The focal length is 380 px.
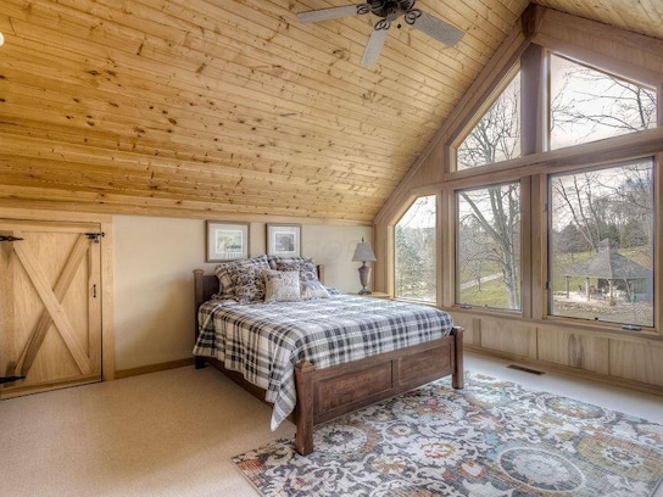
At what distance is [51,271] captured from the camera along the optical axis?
12.3 ft

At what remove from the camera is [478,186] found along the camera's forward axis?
4639mm

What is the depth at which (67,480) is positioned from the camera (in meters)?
2.25

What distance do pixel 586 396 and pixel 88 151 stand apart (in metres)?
4.89

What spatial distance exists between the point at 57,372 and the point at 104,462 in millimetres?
1834

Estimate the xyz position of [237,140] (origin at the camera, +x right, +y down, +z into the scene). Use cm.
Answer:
(-95, -110, 388)

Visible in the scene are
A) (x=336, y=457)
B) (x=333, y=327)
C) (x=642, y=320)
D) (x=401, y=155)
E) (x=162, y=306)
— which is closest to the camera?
(x=336, y=457)

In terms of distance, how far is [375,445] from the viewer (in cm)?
248

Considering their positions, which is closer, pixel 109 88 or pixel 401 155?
pixel 109 88

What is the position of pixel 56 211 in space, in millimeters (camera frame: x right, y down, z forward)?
(-2599, -354, 3741)

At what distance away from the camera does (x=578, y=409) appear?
9.46 feet

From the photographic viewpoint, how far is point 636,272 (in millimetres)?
3368

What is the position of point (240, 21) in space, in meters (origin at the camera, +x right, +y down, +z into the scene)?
(-0.69, -1.75, 2.94)

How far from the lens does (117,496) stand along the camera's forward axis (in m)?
2.08

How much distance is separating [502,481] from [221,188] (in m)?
3.76

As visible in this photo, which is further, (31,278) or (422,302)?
(422,302)

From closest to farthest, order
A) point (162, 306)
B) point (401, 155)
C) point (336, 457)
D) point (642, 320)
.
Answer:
1. point (336, 457)
2. point (642, 320)
3. point (162, 306)
4. point (401, 155)

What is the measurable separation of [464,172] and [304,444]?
12.2 feet

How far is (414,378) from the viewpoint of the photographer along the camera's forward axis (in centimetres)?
316

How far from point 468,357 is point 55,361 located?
4.35 meters

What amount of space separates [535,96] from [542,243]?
1633 millimetres

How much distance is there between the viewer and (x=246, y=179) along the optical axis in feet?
14.4

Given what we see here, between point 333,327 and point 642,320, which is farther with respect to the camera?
point 642,320
